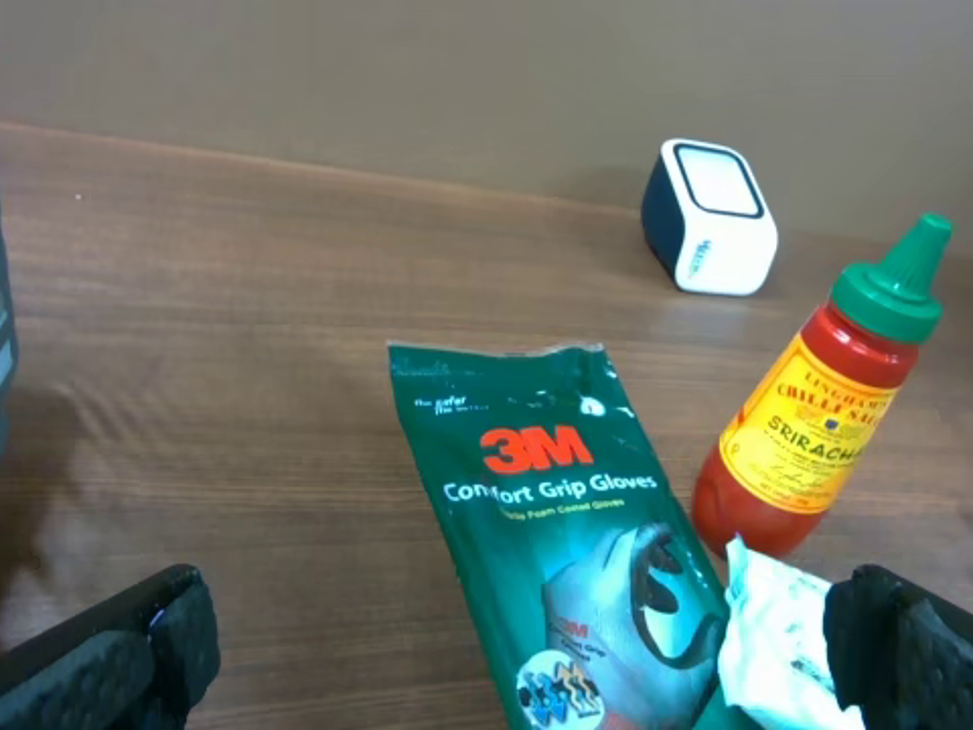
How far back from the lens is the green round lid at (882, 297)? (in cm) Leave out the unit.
25.5

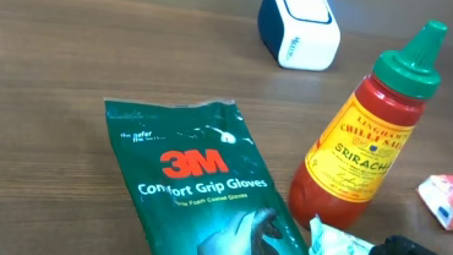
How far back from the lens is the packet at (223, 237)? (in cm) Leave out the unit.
28.2

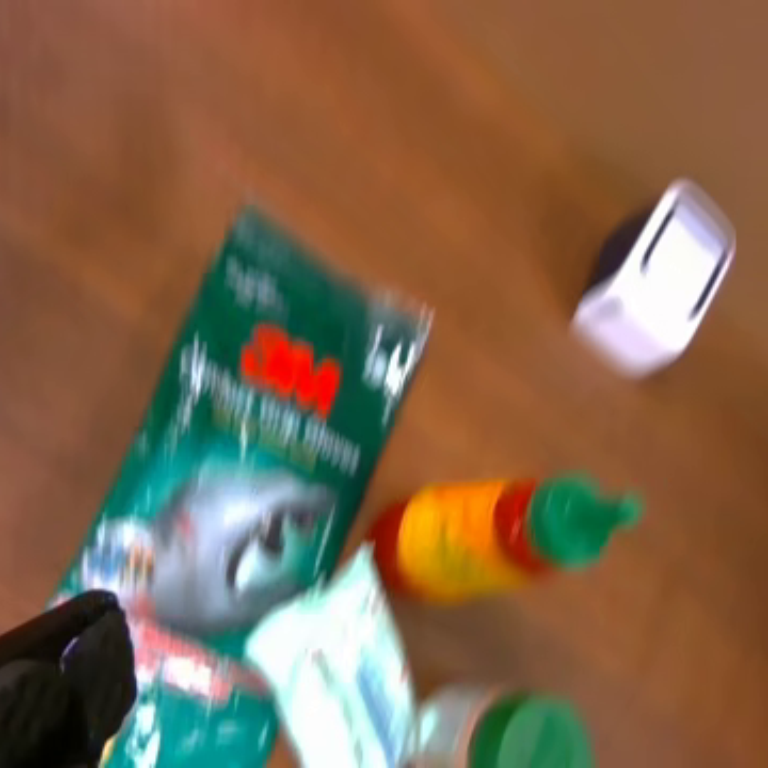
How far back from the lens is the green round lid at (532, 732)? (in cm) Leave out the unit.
34.0

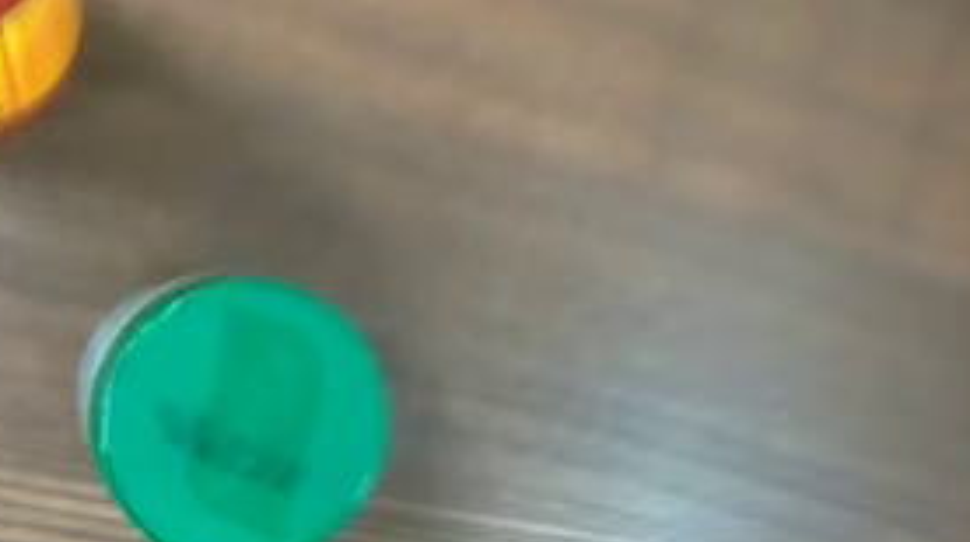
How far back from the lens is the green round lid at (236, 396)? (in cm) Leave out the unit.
25.2

